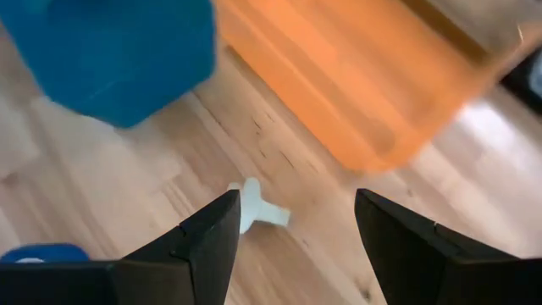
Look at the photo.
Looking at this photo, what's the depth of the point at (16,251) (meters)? Estimated at 0.202 m.
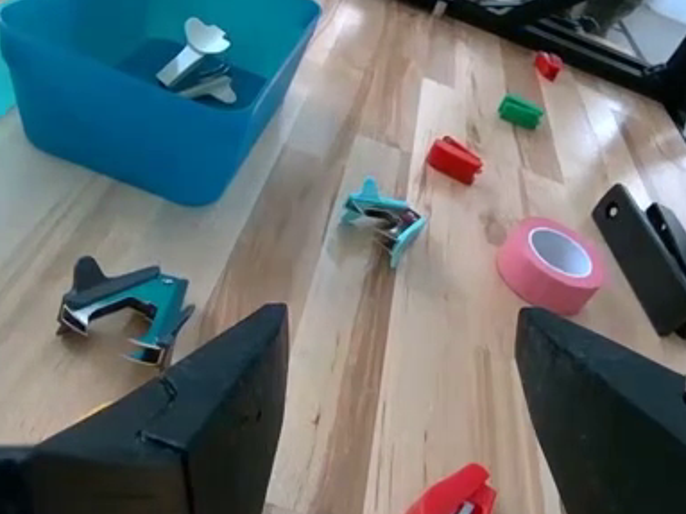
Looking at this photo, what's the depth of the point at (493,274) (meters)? Estimated at 0.358 m.
